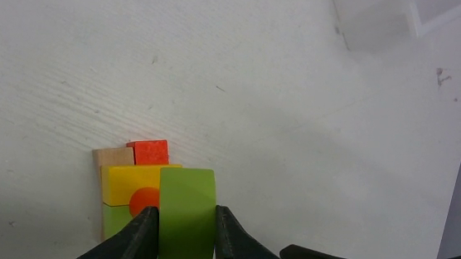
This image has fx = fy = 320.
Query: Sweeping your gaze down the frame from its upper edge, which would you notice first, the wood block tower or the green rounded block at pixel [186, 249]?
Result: the wood block tower
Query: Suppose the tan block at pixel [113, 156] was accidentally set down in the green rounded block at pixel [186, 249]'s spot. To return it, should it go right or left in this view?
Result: left
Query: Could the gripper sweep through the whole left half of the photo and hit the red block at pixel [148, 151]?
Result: yes
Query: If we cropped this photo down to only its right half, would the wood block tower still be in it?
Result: no
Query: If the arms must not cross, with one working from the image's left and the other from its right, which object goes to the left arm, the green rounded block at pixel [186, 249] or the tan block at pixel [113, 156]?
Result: the tan block
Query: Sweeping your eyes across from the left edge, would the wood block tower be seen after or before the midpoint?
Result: before
